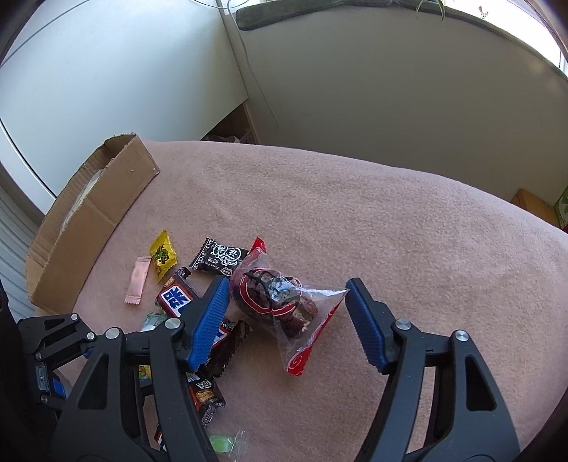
Checking: how far is the black-and-white packet at (220, 258) from my camera right now?

About 14.9 centimeters

I'd like the distance from the camera to the point at (286, 285).

About 10.6 centimeters

Who's farther from the camera here, the point at (129, 137) or the point at (372, 355)?

The point at (129, 137)

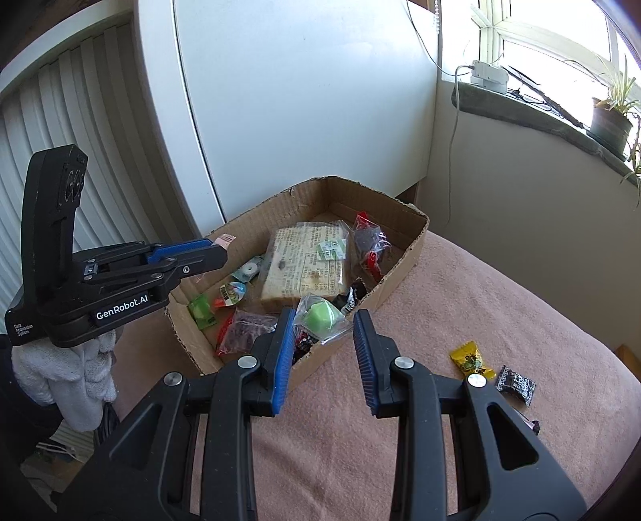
Checking: how far is the pink tablecloth at (481, 313) from my camera right now?

About 22.3 centimeters

I'd like the distance from the camera to the yellow sweet at (469, 359).

About 18.4 centimeters

Who's farther from the camera here, the point at (274, 119) or the wrapped bread slab at (309, 265)?

The point at (274, 119)

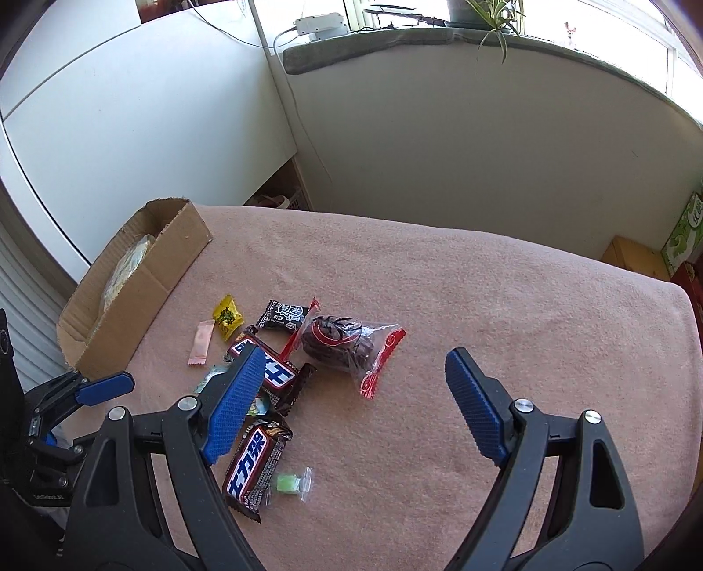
Checking: how far is the black packet at (284, 315) from my camera right now?

About 21.3 centimeters

I'd like the distance from the camera to the bagged dark cake at (338, 341).

About 16.7 centimeters

Who's farther from the camera here, the point at (352, 198) or the point at (270, 405)?

The point at (352, 198)

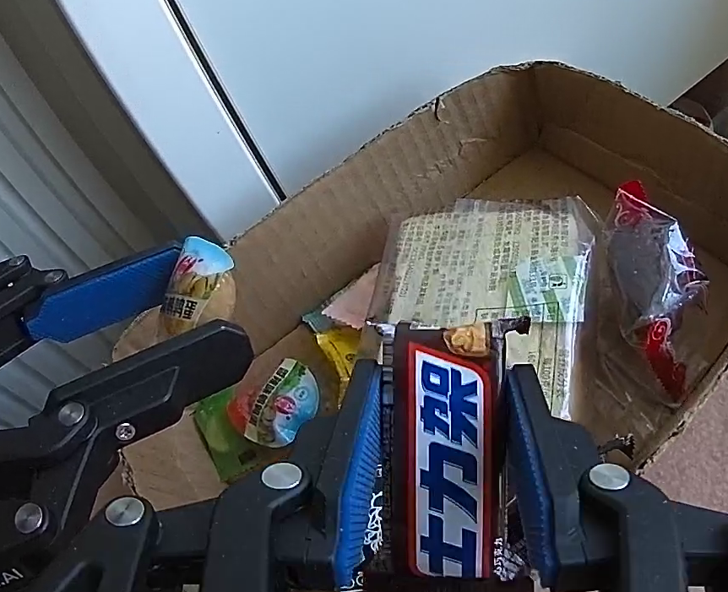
Checking: how far is the small round-lidded cup at (279, 402) from my camera right now?

About 21.3 centimeters

I'd like the distance from the camera to the green packet at (225, 440).

About 23.0 centimeters

Who's farther from the camera here, the egg pack at (195, 288) or the red-ended dark snack pack at (655, 288)?

The red-ended dark snack pack

